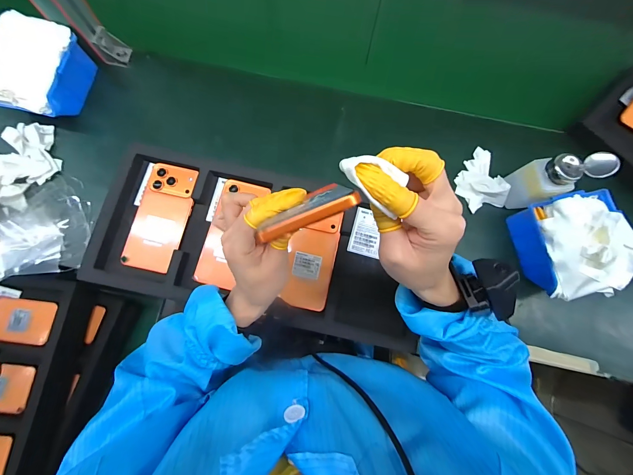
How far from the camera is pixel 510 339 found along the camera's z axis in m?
0.328

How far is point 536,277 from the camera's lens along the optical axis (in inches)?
16.77

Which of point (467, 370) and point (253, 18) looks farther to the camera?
point (253, 18)

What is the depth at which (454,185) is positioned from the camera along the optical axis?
0.481 m

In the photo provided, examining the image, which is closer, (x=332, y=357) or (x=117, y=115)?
(x=332, y=357)

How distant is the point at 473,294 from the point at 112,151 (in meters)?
0.541

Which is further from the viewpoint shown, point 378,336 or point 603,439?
point 603,439

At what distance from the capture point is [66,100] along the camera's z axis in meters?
0.459

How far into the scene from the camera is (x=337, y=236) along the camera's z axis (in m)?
0.443

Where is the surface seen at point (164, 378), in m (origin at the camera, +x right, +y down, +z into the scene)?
(-0.164, 0.152, 0.318)

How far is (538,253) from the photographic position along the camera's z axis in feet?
1.354

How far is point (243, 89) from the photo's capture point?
513 millimetres

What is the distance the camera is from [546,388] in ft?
3.352

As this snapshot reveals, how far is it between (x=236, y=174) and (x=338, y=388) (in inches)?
13.22

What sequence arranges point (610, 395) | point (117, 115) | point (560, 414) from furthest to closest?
point (560, 414), point (610, 395), point (117, 115)

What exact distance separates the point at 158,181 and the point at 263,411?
14.27 inches

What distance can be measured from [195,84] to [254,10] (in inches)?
12.76

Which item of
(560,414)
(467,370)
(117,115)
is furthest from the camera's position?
(560,414)

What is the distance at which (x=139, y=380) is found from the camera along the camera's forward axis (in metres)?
0.301

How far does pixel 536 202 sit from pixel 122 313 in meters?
0.751

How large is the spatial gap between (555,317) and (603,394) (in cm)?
78.8

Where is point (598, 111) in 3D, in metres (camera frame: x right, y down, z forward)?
(0.466, -0.209, 0.486)

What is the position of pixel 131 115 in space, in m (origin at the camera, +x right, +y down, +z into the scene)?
(-0.311, -0.206, 0.495)
